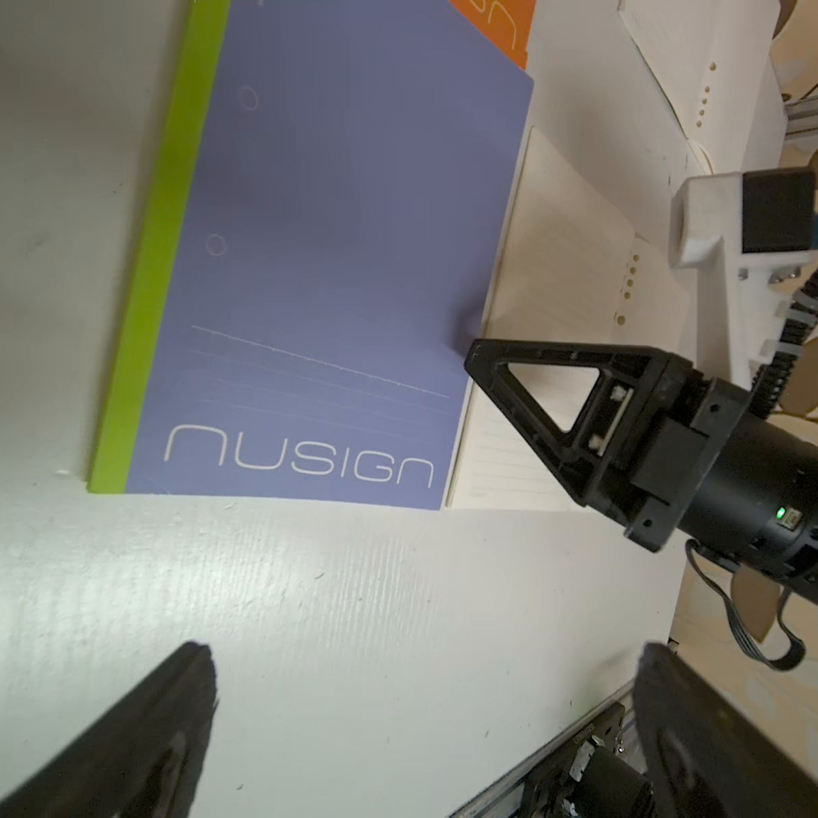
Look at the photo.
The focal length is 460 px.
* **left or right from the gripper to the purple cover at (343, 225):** Left.
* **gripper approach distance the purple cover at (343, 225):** 13.9 centimetres.
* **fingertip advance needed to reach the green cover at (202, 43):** 11.5 centimetres.
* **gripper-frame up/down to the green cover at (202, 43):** Up: 11.9 centimetres.
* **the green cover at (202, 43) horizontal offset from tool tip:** Left: 7.1 centimetres.
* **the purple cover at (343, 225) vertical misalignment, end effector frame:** Up: 6.6 centimetres.
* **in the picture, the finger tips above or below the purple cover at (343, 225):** Below.
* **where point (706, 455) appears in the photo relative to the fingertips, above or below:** Above.
